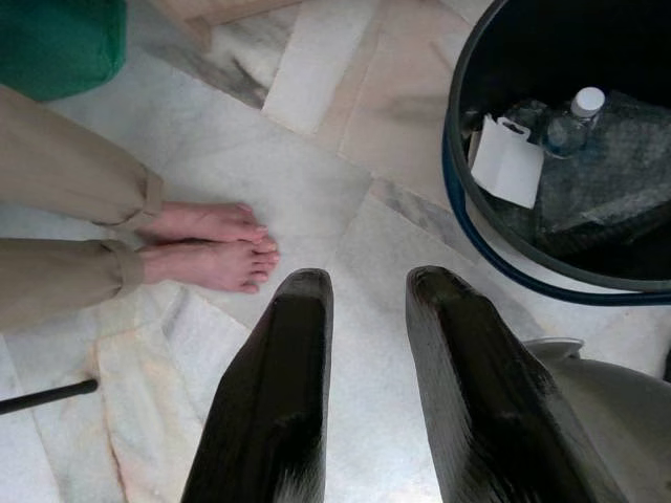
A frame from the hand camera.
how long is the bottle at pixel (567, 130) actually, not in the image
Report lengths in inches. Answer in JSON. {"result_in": 4.0}
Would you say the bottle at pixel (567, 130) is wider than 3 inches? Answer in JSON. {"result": false}
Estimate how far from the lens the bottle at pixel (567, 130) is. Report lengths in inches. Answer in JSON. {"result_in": 21.6}
